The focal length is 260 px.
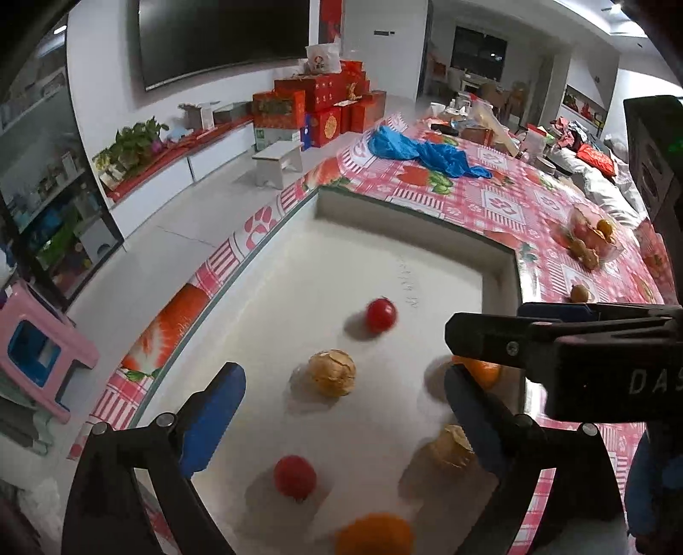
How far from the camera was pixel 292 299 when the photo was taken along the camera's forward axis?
20.4 centimetres

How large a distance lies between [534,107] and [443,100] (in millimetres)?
1828

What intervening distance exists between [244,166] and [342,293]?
1.723m

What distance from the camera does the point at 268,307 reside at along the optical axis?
0.652ft

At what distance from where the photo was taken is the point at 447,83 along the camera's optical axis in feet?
11.573

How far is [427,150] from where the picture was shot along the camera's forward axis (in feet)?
1.342

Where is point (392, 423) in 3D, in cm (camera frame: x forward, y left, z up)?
(14.8, -3.0, -8.2)

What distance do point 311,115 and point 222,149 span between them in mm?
683

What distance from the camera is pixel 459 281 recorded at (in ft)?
0.745

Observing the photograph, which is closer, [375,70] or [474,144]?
[474,144]

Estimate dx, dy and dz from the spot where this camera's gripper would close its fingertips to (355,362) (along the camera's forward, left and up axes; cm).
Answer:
(4.4, -0.8, -1.3)

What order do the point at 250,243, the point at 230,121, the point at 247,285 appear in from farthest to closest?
the point at 230,121
the point at 250,243
the point at 247,285

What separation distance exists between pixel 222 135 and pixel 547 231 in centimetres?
172.2

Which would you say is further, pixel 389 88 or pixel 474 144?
pixel 389 88

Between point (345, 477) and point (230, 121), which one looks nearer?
point (345, 477)

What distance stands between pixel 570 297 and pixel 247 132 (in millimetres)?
1975

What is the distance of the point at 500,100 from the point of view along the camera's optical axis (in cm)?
301.5

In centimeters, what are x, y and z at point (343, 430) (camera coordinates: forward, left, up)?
(14.5, 0.0, -8.4)

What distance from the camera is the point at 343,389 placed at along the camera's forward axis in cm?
14.7

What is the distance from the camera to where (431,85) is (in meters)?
3.650

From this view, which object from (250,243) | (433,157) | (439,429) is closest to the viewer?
(439,429)

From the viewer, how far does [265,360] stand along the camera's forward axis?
171 mm

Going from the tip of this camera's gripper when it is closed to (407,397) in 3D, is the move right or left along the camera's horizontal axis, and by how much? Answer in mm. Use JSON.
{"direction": "right", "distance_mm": 42}

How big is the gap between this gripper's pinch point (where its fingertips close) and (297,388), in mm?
50

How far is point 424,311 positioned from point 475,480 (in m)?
0.135

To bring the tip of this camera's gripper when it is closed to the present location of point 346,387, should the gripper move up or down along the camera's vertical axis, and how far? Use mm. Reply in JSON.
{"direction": "down", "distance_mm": 21}

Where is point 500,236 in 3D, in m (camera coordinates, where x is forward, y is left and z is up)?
(0.285, -0.196, 0.070)
